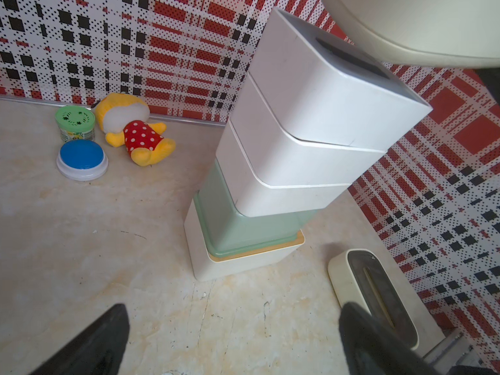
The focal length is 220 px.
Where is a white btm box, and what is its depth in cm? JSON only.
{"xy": [337, 100], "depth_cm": 18.0}
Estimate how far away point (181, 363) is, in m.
0.331
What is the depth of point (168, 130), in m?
0.619
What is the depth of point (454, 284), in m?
0.606
